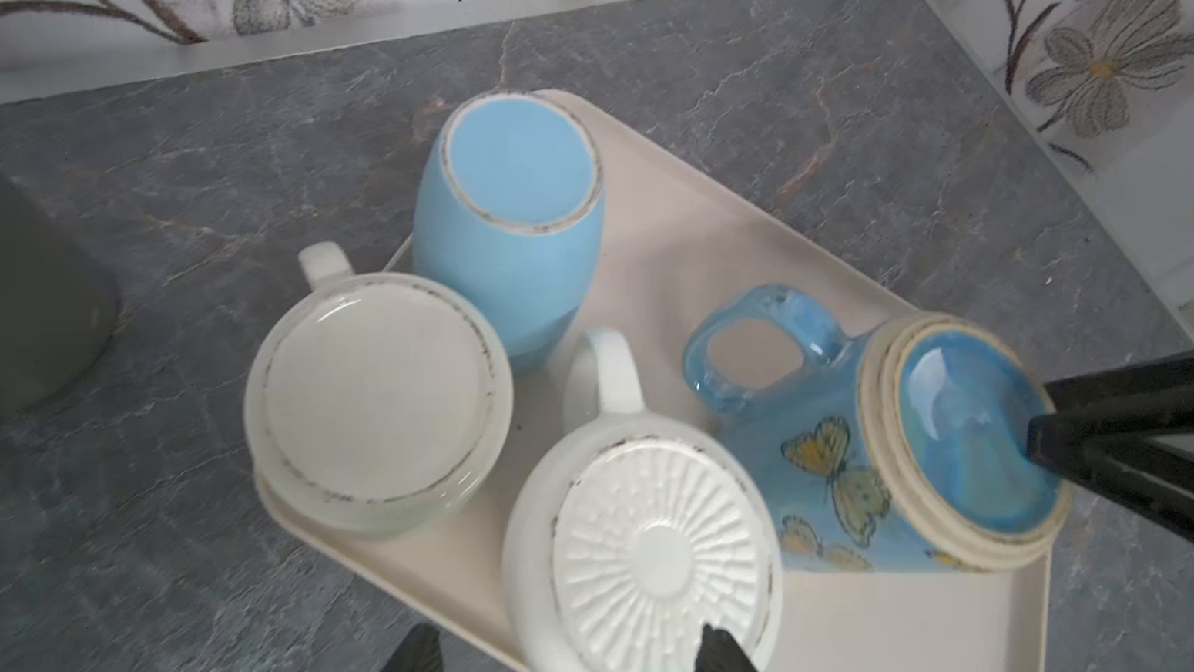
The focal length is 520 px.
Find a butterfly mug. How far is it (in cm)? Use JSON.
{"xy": [878, 445], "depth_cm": 15.8}
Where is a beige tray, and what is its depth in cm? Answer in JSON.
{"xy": [909, 660], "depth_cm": 25.7}
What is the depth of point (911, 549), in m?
0.161
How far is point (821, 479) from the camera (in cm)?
17.9
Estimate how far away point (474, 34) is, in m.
0.332
